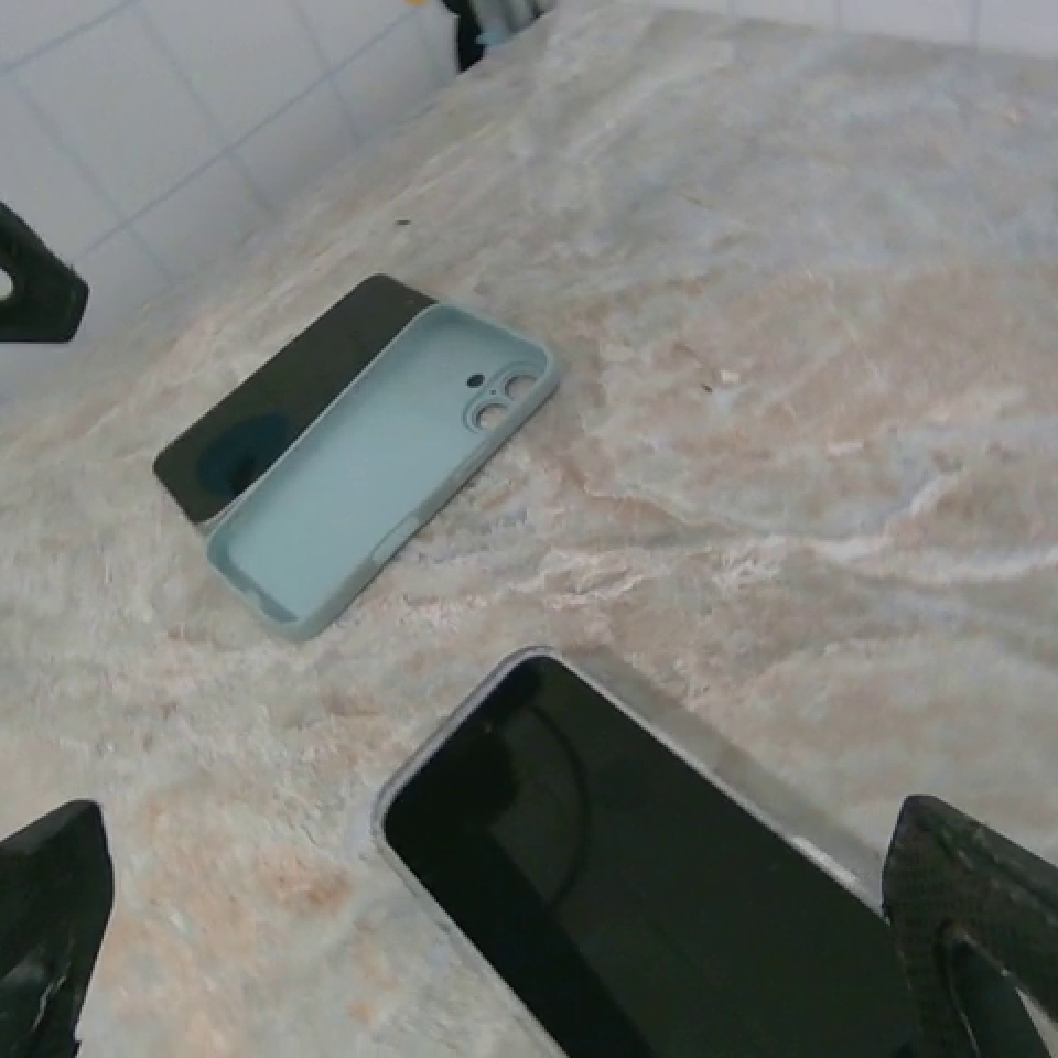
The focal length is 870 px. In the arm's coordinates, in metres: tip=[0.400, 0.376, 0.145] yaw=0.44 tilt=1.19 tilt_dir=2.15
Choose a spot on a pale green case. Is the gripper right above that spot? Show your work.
Pale green case: pixel (397, 441)
Where the gripper would land: (696, 1047)
Offset right in the picture ≈ -0.088 m
Offset up in the picture ≈ 0.222 m
Picture right, in the arm's axes = (cos(yaw), sin(yaw)) = (cos(0.44), sin(0.44)) = (0.905, 0.426)
Picture up, in the arm's axes = (-sin(yaw), cos(yaw)) = (-0.426, 0.905)
Move = offset right · picture right + offset up · picture up = -0.088 · (0.905, 0.426) + 0.222 · (-0.426, 0.905) = (-0.174, 0.163) m
New position = tip + move = (0.400, 0.376) + (-0.174, 0.163) = (0.226, 0.539) m
Distance to move = √((-0.174)² + 0.163²) = 0.238 m
Lined up (within 0.02 m)? 0.238 ≥ 0.02, so no
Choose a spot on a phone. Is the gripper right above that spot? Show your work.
Phone: pixel (206, 468)
Where the gripper would land: (696, 1047)
Offset right in the picture ≈ -0.180 m
Offset up in the picture ≈ 0.235 m
Picture right, in the arm's axes = (cos(yaw), sin(yaw)) = (cos(0.44), sin(0.44)) = (0.905, 0.426)
Picture up, in the arm's axes = (-sin(yaw), cos(yaw)) = (-0.426, 0.905)
Move = offset right · picture right + offset up · picture up = -0.180 · (0.905, 0.426) + 0.235 · (-0.426, 0.905) = (-0.263, 0.136) m
New position = tip + move = (0.400, 0.376) + (-0.263, 0.136) = (0.137, 0.512) m
Distance to move = √((-0.263)² + 0.136²) = 0.296 m
Lined up (within 0.02 m)? 0.296 ≥ 0.02, so no
